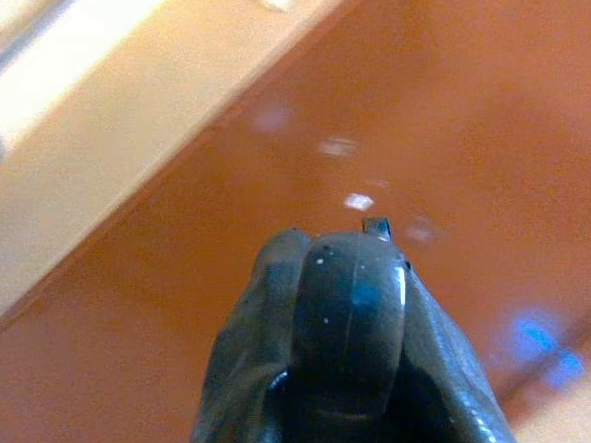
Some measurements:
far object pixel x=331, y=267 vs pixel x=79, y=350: pixel x=79, y=350
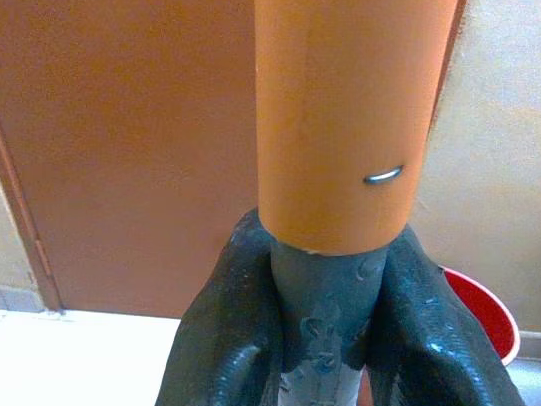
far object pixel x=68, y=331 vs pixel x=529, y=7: pixel x=68, y=331
